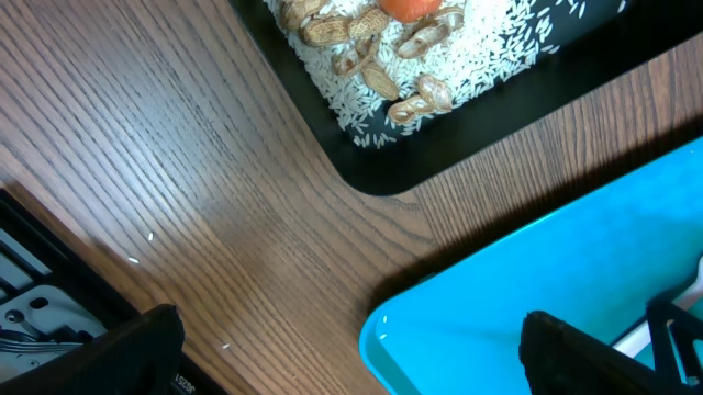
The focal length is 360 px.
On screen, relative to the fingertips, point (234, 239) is higher.
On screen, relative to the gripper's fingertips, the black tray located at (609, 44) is higher.
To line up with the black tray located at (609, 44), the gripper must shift right.
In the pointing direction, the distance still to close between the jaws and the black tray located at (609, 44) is 11.6 centimetres.
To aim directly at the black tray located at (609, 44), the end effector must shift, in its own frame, up.
